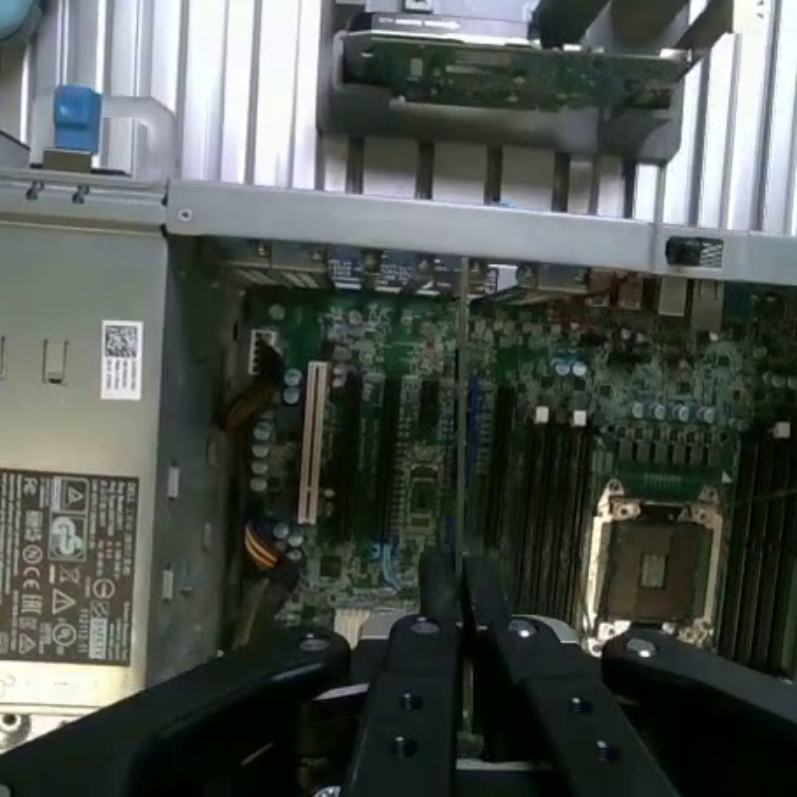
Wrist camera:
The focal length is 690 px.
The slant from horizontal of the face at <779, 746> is 61°.
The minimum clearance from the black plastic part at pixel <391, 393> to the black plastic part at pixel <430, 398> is 10 millimetres.
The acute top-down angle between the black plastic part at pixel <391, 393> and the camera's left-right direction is 86°.
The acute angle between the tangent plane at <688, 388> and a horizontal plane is 0°.
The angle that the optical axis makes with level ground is 84°.
